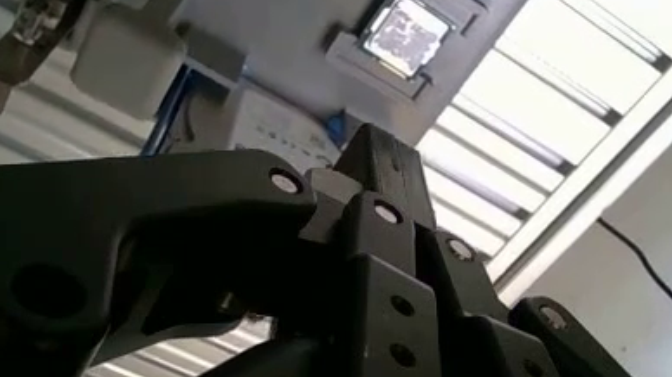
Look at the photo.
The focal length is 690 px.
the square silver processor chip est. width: 0.035 m
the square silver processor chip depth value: 0.340 m
